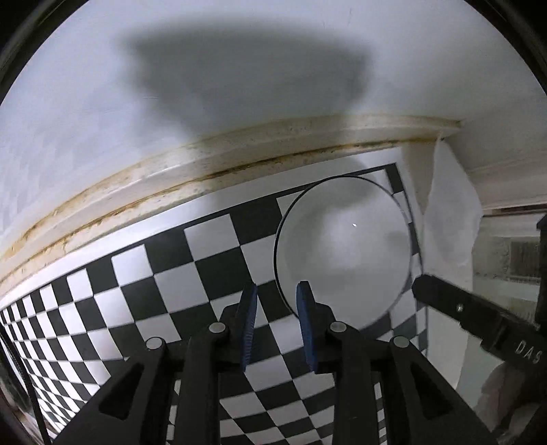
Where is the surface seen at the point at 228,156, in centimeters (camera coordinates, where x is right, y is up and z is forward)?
(-3.9, 6.4, 16.8)

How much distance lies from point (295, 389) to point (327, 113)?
0.294 meters

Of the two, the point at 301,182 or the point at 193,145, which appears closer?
the point at 193,145

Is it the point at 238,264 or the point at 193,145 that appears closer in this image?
the point at 193,145

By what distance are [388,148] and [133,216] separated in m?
0.292

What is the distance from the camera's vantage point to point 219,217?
0.601ft

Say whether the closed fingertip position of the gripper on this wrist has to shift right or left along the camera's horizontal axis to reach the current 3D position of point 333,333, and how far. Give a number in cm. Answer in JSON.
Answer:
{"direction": "right", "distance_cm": 2.3}

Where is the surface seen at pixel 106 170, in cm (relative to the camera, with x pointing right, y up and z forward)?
(-14.4, 5.2, 13.0)

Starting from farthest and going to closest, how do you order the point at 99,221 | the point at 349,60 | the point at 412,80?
1. the point at 99,221
2. the point at 412,80
3. the point at 349,60

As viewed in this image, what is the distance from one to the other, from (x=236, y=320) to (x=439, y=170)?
0.913ft

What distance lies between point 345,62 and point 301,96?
0.154ft

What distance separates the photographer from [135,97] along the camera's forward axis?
8.1 centimetres

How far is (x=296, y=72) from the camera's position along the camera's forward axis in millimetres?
109

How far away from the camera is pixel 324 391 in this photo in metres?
0.194

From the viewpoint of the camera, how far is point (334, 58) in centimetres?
9.7

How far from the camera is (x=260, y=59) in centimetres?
8.9

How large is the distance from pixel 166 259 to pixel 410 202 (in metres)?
0.278

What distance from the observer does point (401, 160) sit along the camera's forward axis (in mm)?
216

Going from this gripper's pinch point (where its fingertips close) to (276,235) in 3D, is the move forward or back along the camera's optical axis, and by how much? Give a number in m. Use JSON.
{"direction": "forward", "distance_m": 0.058}

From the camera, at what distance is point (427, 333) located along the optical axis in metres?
0.220

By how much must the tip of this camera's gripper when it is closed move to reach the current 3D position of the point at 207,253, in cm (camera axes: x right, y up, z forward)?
(-6.0, 1.5, 5.0)

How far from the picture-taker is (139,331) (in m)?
0.166

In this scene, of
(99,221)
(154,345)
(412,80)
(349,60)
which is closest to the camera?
(154,345)

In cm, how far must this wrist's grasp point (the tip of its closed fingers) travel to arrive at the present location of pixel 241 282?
6.3

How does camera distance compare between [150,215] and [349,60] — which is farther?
[150,215]

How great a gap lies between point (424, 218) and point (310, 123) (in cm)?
18.4

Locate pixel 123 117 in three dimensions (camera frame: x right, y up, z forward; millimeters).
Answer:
(-96, 72, 92)
